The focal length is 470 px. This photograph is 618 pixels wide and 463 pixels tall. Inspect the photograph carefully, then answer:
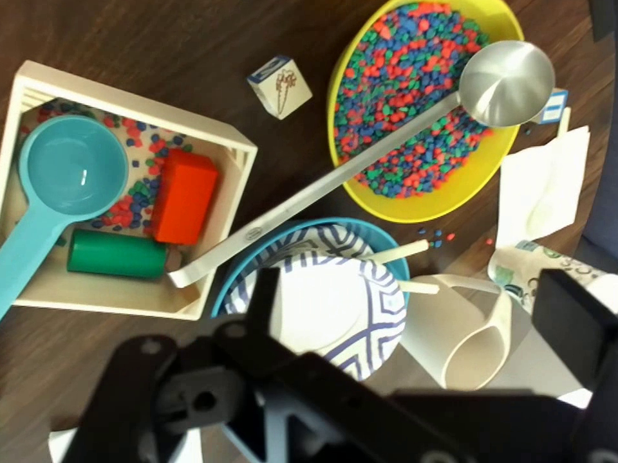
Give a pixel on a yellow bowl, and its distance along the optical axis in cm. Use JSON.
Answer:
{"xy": [450, 204], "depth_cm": 39.0}

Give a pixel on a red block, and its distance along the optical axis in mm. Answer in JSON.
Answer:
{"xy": [185, 197], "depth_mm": 324}

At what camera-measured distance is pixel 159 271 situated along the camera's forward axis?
0.345 meters

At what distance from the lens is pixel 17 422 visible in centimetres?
38.1

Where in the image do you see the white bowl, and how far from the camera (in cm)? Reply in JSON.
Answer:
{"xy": [331, 302], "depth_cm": 40.7}

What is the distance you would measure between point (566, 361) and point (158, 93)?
0.943 feet

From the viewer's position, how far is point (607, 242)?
143.7 cm

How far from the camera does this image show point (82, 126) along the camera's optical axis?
0.956 ft

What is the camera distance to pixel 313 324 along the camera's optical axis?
0.413 meters

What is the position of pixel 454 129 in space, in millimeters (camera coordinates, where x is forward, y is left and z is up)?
(386, -119, 84)

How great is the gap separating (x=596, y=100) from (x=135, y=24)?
46.4cm

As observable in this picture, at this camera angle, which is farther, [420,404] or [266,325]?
[266,325]

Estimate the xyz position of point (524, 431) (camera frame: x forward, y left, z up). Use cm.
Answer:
(8.5, -3.9, -3.6)

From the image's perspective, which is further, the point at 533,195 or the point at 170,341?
the point at 533,195

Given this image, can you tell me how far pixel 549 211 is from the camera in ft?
1.776

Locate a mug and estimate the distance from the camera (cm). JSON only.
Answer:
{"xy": [450, 321], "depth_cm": 43.6}

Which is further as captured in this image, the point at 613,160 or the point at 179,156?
the point at 613,160

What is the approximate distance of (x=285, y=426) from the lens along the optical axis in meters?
0.096

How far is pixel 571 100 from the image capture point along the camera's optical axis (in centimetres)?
48.7

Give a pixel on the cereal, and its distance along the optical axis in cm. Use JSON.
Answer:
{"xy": [398, 96], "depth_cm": 36.8}

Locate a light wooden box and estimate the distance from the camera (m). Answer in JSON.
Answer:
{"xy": [129, 106], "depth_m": 0.276}

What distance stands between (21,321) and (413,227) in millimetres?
343

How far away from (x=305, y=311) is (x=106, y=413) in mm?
323
